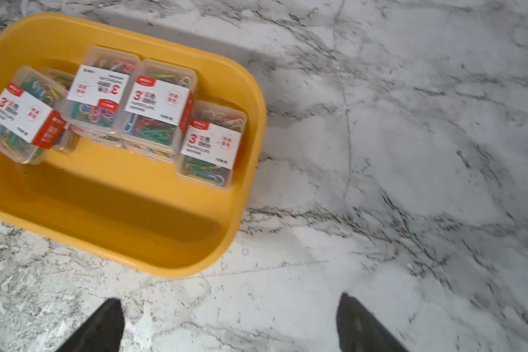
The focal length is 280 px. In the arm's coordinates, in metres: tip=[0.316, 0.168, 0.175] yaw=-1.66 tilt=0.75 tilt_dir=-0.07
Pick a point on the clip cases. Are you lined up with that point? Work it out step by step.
Clip cases: pixel (159, 106)
Going straight down, the gripper lands at: (236, 273)
Offset right in the picture ≈ -0.064 m
Offset up in the picture ≈ 0.127 m
Picture right, in the arm's axes = (cos(yaw), sin(yaw)) = (cos(-1.66), sin(-1.66)) = (-0.089, -0.996)
Picture up, in the arm's axes = (-sin(yaw), cos(yaw)) = (0.996, -0.089)
Move = offset right * picture right + offset up * picture up = -0.064 * (-0.089, -0.996) + 0.127 * (0.996, -0.089) = (0.132, 0.052) m
Target = tip + move = (0.316, 0.168) + (0.132, 0.052) = (0.448, 0.220) m
Distance to move = sqrt(0.132^2 + 0.052^2) = 0.142 m
Lined up (within 0.02 m)? 0.142 >= 0.02, so no
